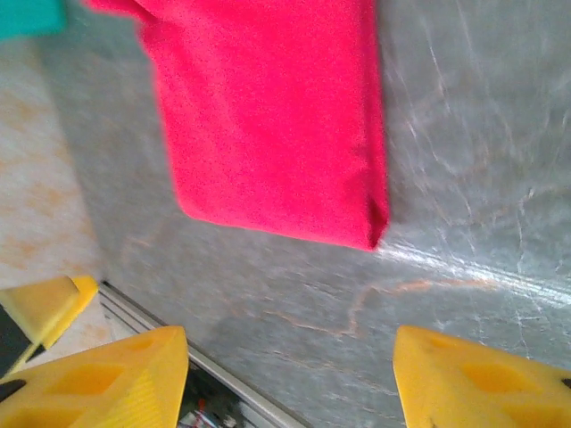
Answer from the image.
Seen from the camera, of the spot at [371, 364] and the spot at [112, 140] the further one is the spot at [112, 140].
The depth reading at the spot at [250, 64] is 199 mm.
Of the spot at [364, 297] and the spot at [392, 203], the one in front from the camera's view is the spot at [392, 203].
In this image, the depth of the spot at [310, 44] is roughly 170 mm.
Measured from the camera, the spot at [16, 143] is 539 mm away.
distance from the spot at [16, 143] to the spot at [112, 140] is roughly 265 mm
